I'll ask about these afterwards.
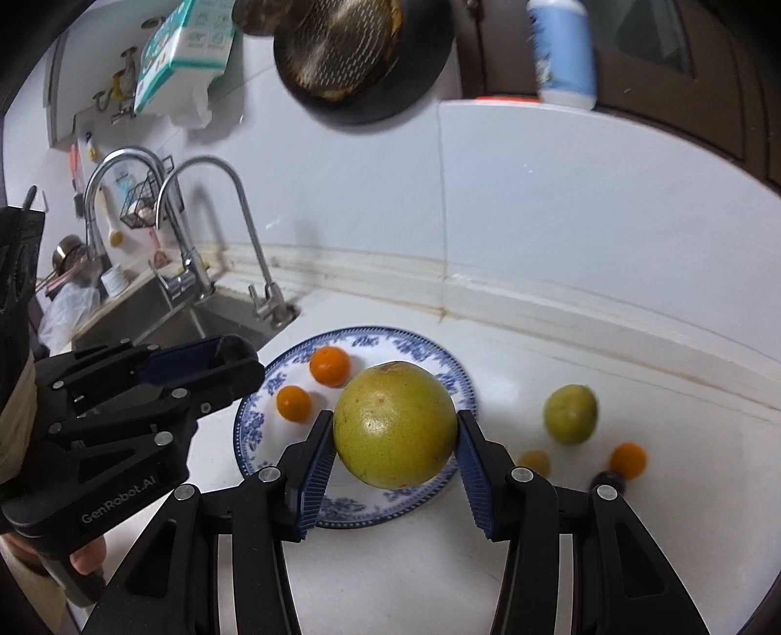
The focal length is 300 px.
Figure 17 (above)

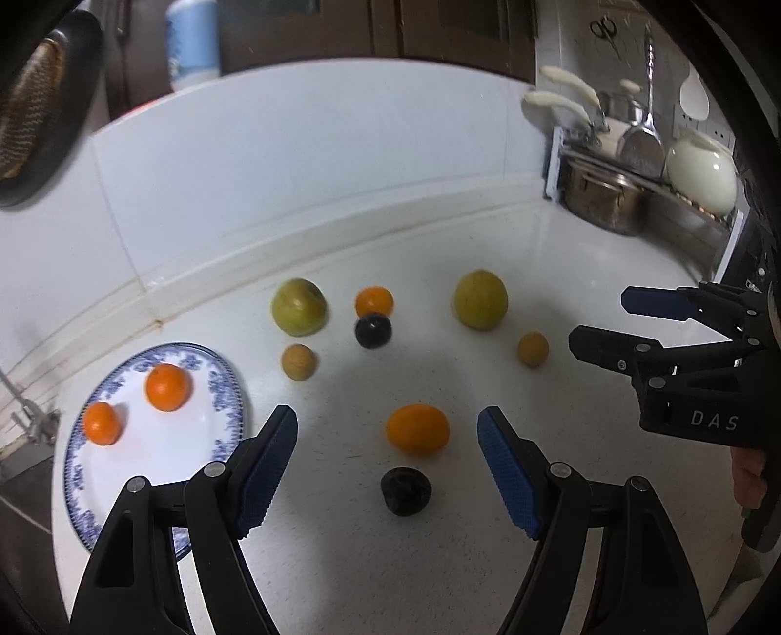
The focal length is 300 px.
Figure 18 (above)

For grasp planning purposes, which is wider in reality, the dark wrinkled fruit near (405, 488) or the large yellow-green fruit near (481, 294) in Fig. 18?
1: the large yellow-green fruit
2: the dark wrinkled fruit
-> 1: the large yellow-green fruit
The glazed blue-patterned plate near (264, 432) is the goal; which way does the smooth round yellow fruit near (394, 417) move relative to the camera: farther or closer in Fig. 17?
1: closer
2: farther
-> 2: farther
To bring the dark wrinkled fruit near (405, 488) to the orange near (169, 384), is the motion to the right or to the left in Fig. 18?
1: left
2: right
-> 1: left
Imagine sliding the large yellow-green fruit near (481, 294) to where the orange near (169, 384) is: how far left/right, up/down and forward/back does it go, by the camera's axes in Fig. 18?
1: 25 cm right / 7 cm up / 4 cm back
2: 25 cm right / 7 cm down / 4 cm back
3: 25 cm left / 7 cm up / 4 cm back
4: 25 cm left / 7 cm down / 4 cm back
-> 4: 25 cm left / 7 cm down / 4 cm back
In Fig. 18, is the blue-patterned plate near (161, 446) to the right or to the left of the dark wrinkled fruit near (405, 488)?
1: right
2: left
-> 2: left
